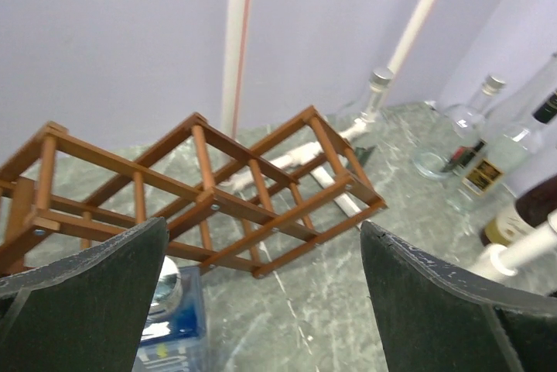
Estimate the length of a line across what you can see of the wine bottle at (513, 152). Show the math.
Actual span ≈ 5.8 cm
Edges: (499, 136), (522, 162)
Span in the image = √((522 - 499)² + (162 - 136)²) = 35 px
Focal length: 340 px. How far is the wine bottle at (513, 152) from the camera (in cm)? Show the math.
Depth = focal length × actual span / span in the image = 340 × 5.8 / 35 = 56.3 cm
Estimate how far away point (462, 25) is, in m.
0.768
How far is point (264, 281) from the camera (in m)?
0.534
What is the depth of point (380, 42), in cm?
71.6
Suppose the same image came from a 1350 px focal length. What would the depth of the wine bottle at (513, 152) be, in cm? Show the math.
Depth = focal length × actual span / span in the image = 1350 × 5.8 / 35 = 223.7 cm
